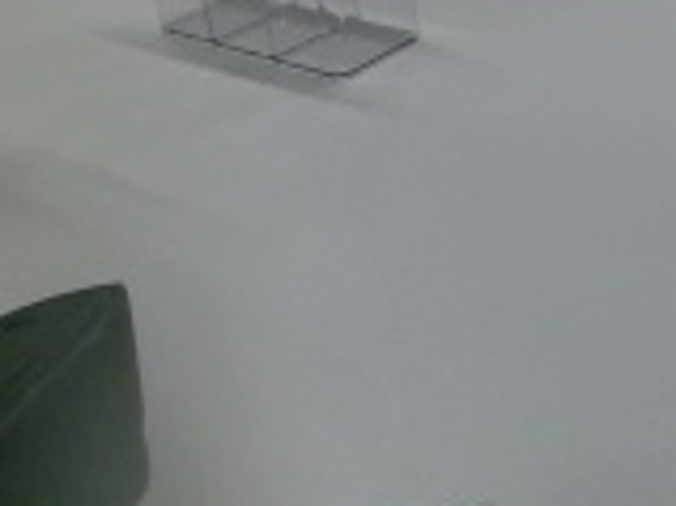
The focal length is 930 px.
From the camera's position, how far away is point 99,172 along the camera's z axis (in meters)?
0.369

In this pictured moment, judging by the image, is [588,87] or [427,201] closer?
[427,201]

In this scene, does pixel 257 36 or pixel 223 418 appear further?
pixel 257 36

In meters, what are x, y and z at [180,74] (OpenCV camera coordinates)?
(-0.069, -0.081, 0.439)

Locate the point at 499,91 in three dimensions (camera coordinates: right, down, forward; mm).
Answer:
(69, -68, 382)

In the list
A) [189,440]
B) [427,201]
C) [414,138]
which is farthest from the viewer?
[414,138]

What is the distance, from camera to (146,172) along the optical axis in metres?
0.364

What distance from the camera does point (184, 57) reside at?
0.454 meters

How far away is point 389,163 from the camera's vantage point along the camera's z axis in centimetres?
34.5

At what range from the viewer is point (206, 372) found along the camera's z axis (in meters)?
0.263

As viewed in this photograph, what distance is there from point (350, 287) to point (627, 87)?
0.166 meters

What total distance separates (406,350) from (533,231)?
0.221 ft

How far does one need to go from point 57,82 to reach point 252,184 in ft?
0.480

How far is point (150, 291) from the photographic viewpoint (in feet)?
0.980

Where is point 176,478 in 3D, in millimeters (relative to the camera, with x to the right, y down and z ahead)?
(-37, 54, 231)

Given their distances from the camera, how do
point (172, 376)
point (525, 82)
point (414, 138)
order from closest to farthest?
1. point (172, 376)
2. point (414, 138)
3. point (525, 82)

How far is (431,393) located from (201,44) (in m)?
0.278

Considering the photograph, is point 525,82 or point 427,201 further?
point 525,82

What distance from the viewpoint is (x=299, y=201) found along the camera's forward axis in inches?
13.00

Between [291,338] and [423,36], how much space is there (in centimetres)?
22.4

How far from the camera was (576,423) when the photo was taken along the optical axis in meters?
0.223

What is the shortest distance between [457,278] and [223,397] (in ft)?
0.255

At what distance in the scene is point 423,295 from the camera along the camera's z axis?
0.907 feet
